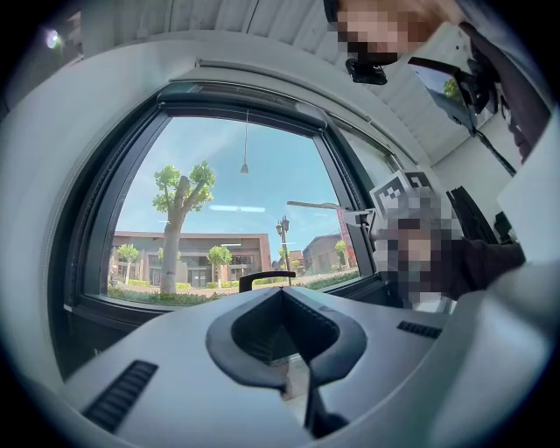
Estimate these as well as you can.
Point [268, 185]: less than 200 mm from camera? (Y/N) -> N.
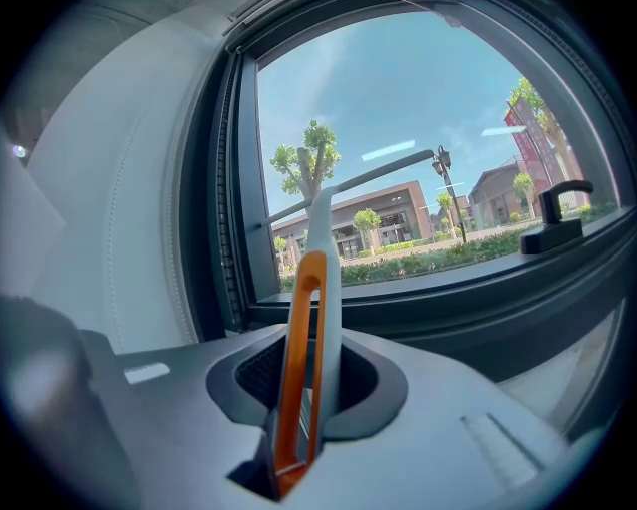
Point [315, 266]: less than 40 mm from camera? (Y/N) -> N.
